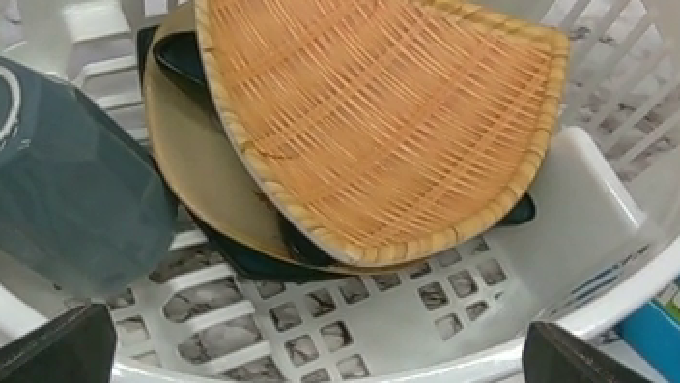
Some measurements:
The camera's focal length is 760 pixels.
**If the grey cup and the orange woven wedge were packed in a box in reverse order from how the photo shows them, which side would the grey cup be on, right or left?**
Right

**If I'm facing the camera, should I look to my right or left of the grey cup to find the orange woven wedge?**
Left

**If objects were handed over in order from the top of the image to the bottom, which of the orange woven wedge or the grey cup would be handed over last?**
The grey cup

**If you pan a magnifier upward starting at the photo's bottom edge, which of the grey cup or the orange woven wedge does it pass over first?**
The grey cup

